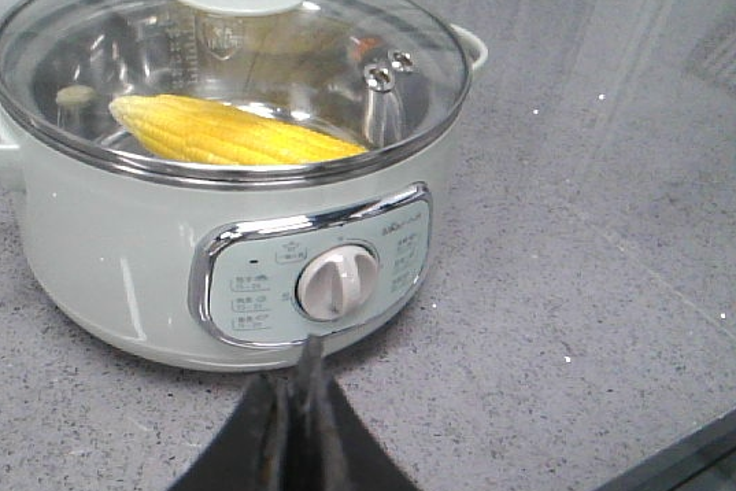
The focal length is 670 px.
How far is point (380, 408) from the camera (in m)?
0.350
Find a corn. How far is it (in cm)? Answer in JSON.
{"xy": [184, 129], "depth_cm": 37.8}
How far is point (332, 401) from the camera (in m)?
0.102
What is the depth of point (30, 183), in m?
0.300
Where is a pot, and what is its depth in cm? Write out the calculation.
Pixel: (191, 264)
Endpoints: (196, 368), (201, 1)
Span in the image = √((201 - 196)² + (368 - 1)²) = 367 px
True span ≈ 16.9 cm
Depth = focal length × true span / span in the image = 670 × 16.9 / 367 = 30.9 cm
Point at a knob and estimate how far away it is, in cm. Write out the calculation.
Pixel: (336, 281)
Endpoints: (299, 302), (377, 262)
Span in the image = √((377 - 299)² + (302 - 262)²) = 88 px
True span ≈ 4.0 cm
Depth = focal length × true span / span in the image = 670 × 4.0 / 88 = 30.5 cm
